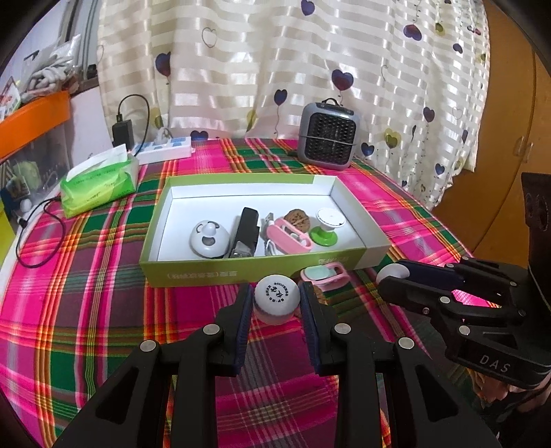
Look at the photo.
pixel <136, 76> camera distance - 28.6 cm.
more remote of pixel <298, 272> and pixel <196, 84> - Pixel <196, 84>.
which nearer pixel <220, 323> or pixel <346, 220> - Pixel <220, 323>.
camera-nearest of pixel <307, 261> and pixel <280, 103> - Pixel <307, 261>.
